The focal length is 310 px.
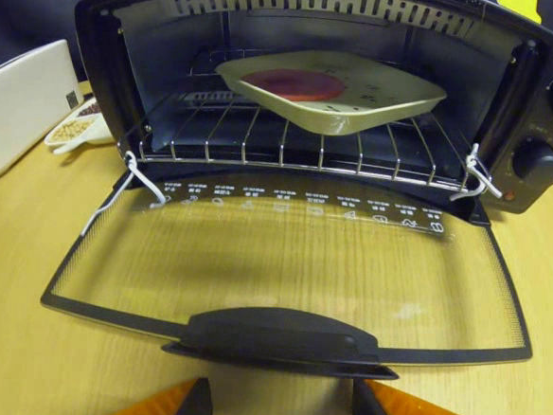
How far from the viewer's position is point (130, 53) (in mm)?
163

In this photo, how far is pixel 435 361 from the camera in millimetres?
140

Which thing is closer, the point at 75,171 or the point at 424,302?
the point at 424,302

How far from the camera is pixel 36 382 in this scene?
4.98 inches

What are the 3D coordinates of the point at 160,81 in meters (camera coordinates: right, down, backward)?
(-0.088, -0.117, -0.213)

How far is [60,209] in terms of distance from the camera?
243 millimetres

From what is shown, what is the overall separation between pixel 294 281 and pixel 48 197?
0.875 ft

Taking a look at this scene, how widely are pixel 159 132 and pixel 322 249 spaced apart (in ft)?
0.524

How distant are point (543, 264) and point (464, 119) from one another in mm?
167

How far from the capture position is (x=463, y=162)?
18.2cm

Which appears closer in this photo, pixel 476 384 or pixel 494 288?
pixel 476 384

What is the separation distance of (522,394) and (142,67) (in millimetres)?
360

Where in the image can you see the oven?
[326, 80]

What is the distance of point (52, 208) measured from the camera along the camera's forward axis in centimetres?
24.5

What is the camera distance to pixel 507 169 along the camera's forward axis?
17.3 centimetres

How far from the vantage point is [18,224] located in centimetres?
23.7

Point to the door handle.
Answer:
(278, 340)

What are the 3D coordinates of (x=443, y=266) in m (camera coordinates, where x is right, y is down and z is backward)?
(0.118, 0.043, -0.193)

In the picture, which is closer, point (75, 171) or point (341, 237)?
point (341, 237)
